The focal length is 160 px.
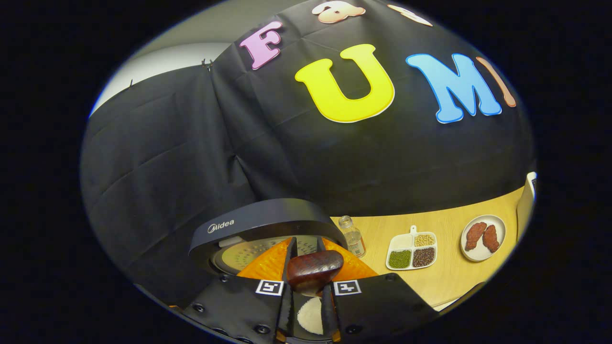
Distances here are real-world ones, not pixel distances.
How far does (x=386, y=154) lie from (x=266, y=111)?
638 mm

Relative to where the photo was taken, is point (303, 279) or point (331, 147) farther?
point (331, 147)

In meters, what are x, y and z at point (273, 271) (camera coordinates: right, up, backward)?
(-0.022, -0.070, -0.081)

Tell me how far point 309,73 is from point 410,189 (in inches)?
25.26

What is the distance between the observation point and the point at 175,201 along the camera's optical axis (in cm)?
60.7

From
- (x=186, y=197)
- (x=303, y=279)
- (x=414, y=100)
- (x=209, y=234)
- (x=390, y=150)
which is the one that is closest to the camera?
(x=303, y=279)

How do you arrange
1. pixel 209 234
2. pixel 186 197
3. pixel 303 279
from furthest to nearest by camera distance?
pixel 186 197
pixel 209 234
pixel 303 279

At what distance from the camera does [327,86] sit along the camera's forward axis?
0.471 meters

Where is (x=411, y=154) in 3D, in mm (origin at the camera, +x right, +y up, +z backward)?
(363, 82, -446)

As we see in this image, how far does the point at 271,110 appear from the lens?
715mm

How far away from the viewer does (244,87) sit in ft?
2.446

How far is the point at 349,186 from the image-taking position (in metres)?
0.636

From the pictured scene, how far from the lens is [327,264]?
0.072 m

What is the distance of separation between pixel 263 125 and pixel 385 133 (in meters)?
0.636

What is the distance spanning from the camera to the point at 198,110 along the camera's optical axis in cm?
75.2

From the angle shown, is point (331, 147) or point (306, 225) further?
point (331, 147)

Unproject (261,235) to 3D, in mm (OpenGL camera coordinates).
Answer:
(-39, -59, -120)

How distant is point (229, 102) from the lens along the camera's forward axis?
821mm

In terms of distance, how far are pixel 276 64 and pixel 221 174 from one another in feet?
2.528

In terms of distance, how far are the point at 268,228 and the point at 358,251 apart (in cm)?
39.5

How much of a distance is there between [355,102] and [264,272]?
550mm

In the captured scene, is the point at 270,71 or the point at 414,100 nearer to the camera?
the point at 414,100

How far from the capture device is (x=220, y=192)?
0.829 m
